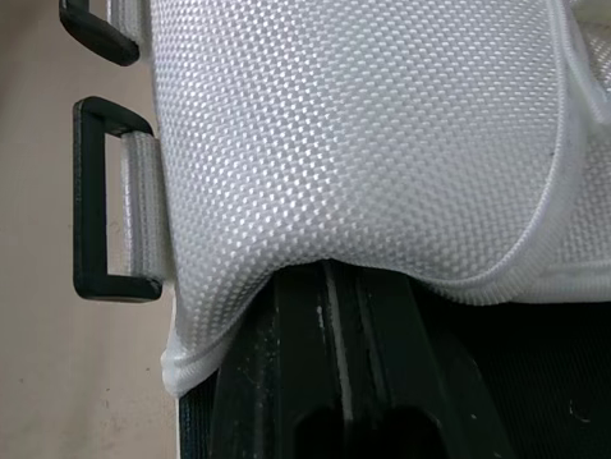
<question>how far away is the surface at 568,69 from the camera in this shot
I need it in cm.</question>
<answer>The depth is 8.5 cm.</answer>
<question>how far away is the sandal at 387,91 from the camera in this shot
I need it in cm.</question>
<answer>The depth is 7.3 cm.</answer>
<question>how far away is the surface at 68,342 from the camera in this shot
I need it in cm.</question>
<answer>The depth is 13.1 cm.</answer>
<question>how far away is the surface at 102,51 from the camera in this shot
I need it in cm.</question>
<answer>The depth is 9.8 cm.</answer>
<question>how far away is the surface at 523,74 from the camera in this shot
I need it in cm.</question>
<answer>The depth is 8.3 cm.</answer>
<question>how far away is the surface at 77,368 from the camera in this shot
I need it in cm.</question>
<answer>The depth is 12.7 cm.</answer>
